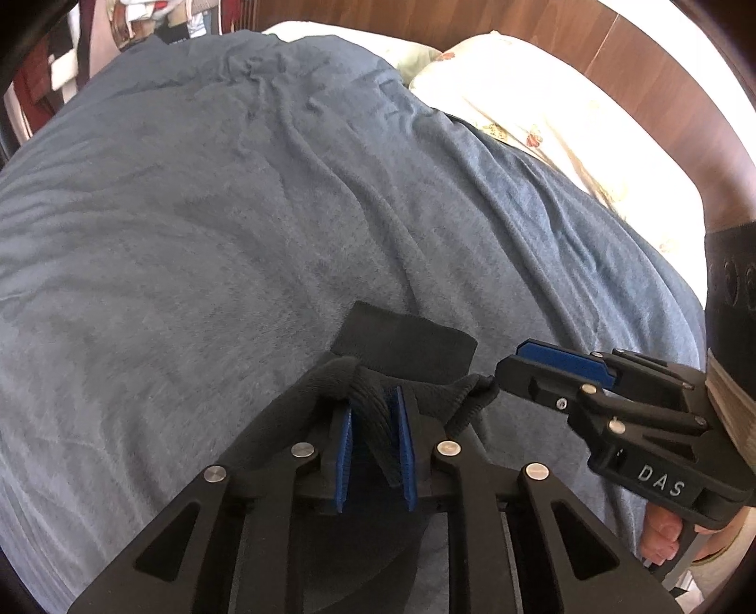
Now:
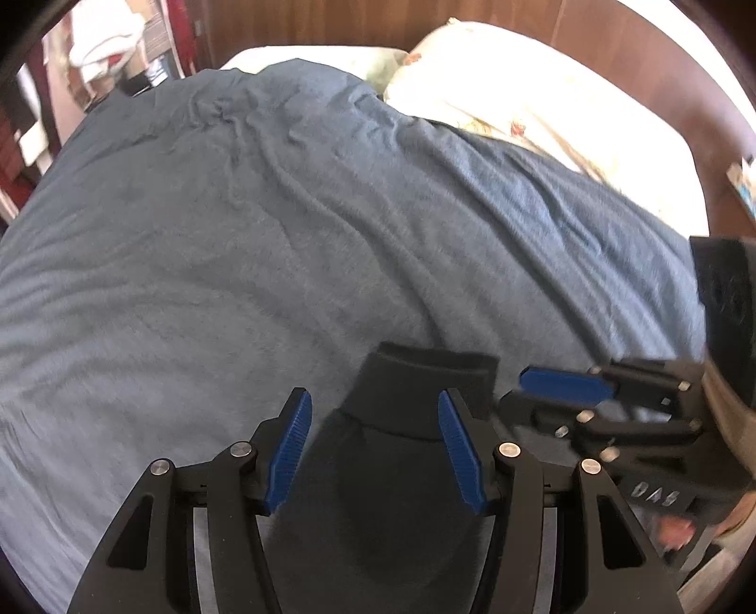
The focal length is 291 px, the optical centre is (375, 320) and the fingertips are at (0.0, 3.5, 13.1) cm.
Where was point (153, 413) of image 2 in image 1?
[110, 336]
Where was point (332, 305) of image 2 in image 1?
[312, 256]
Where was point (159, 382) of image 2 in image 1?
[123, 306]
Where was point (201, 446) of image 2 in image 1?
[150, 378]
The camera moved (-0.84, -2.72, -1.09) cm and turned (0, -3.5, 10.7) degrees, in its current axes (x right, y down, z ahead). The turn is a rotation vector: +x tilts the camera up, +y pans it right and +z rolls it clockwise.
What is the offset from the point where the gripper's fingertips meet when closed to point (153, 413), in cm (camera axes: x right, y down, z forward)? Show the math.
In image 1: (110, 336)
Lens distortion: too large to triangulate
Depth by eye ≈ 18.3 cm
Right of the camera ≈ -18.6 cm
Down from the camera ≈ 7.8 cm
From the fingertips = (right, down, depth) - fingertips = (-18.6, 7.8, 18.3) - (0.0, 3.5, 13.1) = (-18.6, 4.3, 5.2) cm
Is that point where the fingertips would close? no
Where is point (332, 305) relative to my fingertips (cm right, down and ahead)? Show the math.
In image 1: (312, 256)
Lens distortion: small
Without the rotation = (312, 256) rotated by (0, 3.5, -10.7) degrees = (320, 268)
Parallax in y = 268 - 305 = -37 px
Pixels from centre = 268 - 320 = -52 px
Depth = (focal length × move down - pixels from centre × move ahead) / parallax = (291 × (-2.72) - (-52) × (-1.09)) / (-37) = (-791.52 - 56.68) / (-37) = -848.2 / (-37) = 22.9 cm
Right of the camera = (x - centre x) × depth / focal length = (332 - 375) × 22.9 / 291 = -3.4 cm
Down from the camera = (y - centre y) × depth / focal length = (305 - 320) × 22.9 / 291 = -1.2 cm
From the fingertips = (right, down, depth) - fingertips = (-3.4, -1.2, 22.9) - (0.0, 3.5, 13.1) = (-3.4, -4.7, 9.8) cm
Is that point where the fingertips would close? no
